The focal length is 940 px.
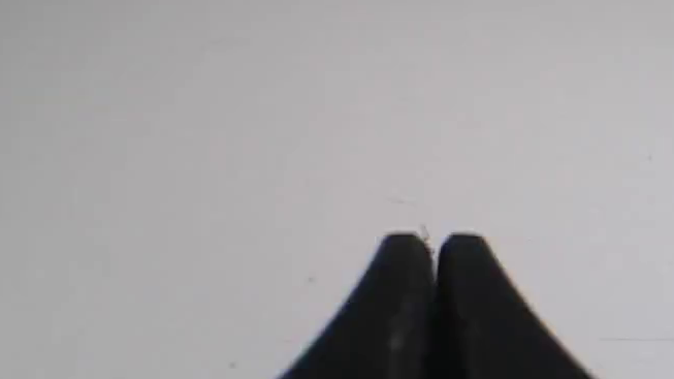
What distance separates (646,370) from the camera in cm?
34.5

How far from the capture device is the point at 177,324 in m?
0.38

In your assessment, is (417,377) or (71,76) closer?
(417,377)

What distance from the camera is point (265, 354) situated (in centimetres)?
36.2

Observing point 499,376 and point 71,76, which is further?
point 71,76

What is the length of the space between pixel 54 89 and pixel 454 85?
20.9cm

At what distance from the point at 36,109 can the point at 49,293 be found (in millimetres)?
136

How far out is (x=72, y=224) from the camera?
0.42 metres

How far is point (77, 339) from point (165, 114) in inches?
5.79

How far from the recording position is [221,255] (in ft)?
1.33

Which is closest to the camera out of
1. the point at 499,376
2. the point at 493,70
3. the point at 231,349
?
the point at 499,376

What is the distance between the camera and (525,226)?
0.41m

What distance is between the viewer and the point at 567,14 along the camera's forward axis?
556 mm

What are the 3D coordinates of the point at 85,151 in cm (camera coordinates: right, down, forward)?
(-11.9, -1.9, 46.5)

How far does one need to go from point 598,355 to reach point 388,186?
0.13 meters

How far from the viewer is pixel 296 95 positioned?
1.629 feet

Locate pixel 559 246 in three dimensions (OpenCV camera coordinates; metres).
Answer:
(0.094, 0.024, 0.399)

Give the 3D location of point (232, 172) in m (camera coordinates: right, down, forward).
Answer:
(-0.048, -0.008, 0.446)

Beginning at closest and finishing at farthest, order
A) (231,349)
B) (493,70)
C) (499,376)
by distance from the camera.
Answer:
(499,376), (231,349), (493,70)

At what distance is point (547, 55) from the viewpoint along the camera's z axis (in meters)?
0.52

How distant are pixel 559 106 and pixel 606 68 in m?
0.05

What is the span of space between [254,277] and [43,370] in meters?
0.08

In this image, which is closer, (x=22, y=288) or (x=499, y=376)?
(x=499, y=376)
